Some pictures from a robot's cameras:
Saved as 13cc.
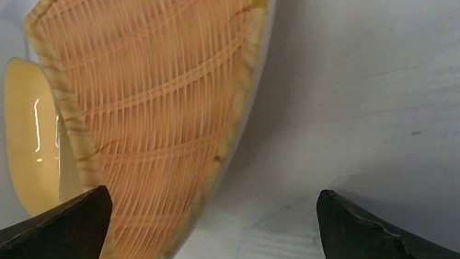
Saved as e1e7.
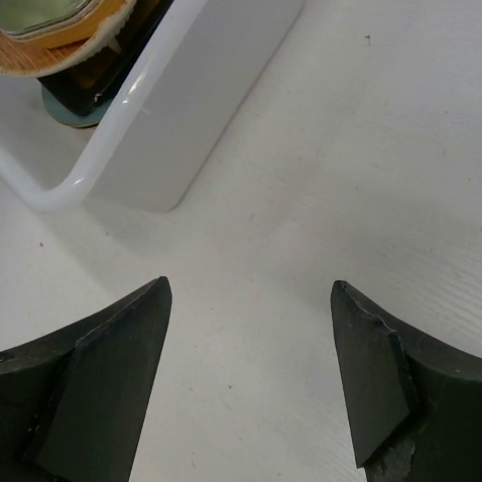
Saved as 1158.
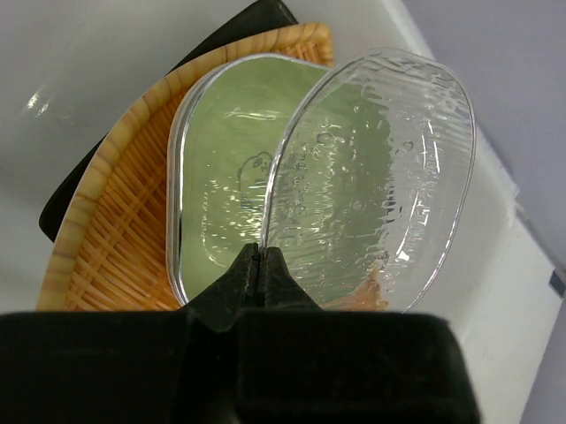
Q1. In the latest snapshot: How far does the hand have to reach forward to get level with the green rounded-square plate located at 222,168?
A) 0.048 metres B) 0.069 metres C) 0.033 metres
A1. A) 0.048 metres

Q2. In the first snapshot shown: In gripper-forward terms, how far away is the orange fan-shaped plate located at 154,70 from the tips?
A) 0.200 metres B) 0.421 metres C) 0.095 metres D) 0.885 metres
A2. C) 0.095 metres

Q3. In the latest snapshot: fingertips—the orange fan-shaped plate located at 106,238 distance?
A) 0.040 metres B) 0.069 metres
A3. B) 0.069 metres

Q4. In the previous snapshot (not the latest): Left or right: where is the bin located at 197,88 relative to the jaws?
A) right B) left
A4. B) left

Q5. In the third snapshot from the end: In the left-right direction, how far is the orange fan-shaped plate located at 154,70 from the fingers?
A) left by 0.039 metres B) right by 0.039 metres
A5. A) left by 0.039 metres

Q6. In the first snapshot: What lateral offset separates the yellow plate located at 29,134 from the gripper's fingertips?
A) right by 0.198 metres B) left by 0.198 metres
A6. B) left by 0.198 metres

